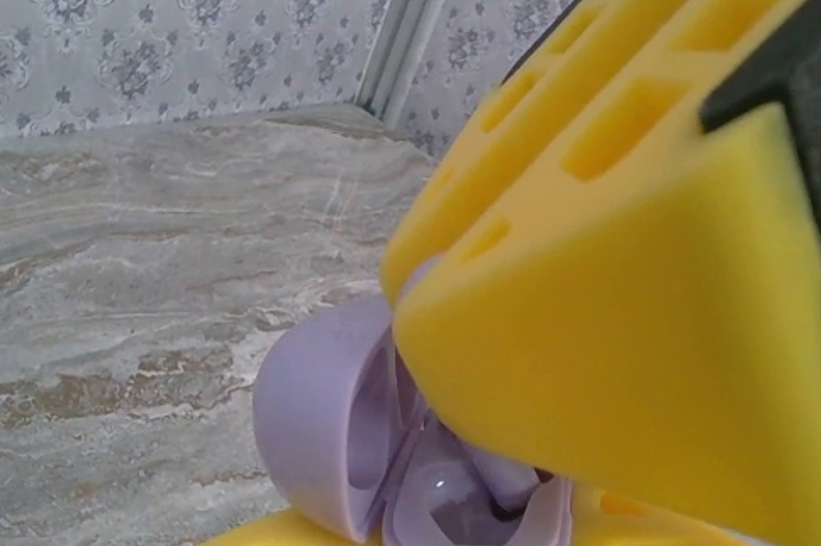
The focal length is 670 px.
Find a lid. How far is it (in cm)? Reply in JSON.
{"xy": [338, 402], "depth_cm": 6.6}
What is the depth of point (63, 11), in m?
0.459
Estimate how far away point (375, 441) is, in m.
0.076
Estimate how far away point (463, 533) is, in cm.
7.7
